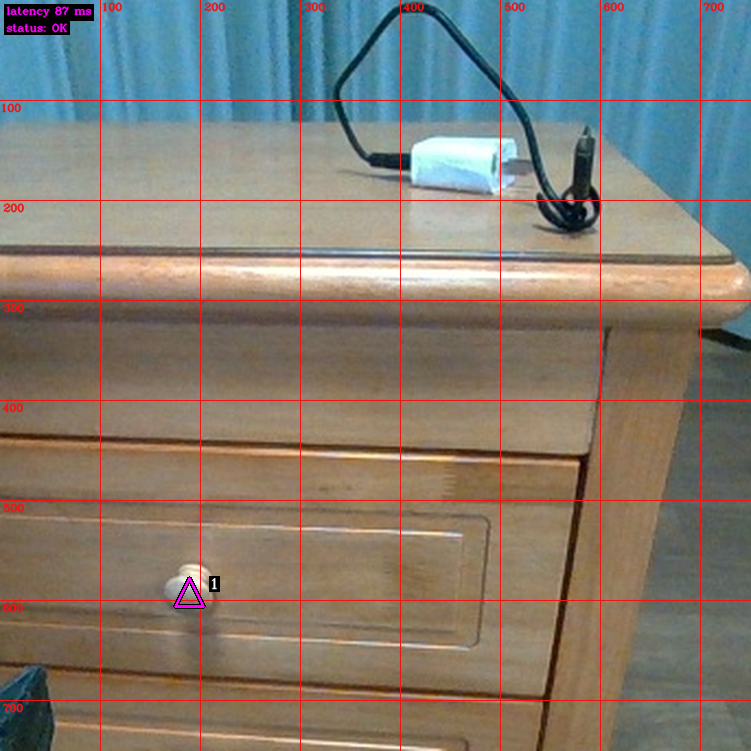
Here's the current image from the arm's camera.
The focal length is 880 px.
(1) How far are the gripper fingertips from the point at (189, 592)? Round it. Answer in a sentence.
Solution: The point at (189, 592) is located 0.34 m from the end effector's fingertips.
